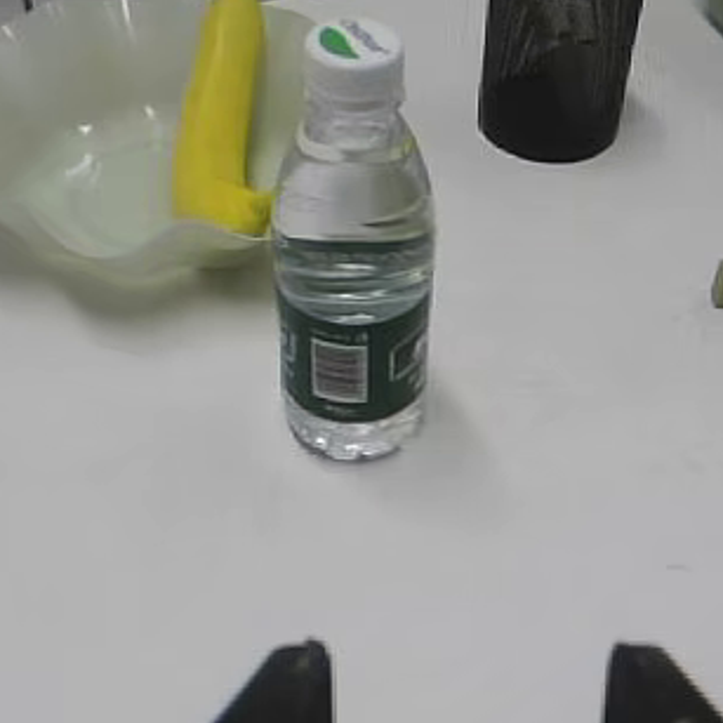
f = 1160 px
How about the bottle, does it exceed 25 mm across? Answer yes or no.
Yes
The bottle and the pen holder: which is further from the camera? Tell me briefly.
The pen holder is deeper.
